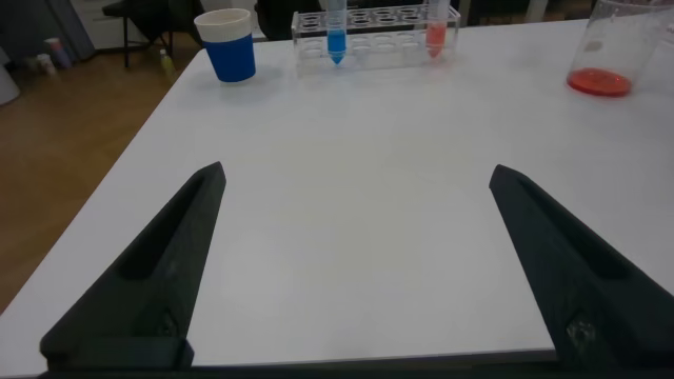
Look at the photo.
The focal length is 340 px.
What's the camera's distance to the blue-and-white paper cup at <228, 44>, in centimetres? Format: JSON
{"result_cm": 46.5}
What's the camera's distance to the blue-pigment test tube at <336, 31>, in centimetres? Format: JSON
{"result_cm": 49.0}
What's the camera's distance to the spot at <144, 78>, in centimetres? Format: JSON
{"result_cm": 235.7}
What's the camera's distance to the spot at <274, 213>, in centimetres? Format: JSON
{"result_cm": 30.9}
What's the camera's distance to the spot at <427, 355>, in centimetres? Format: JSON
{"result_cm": 21.0}
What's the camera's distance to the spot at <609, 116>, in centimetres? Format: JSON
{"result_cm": 39.0}
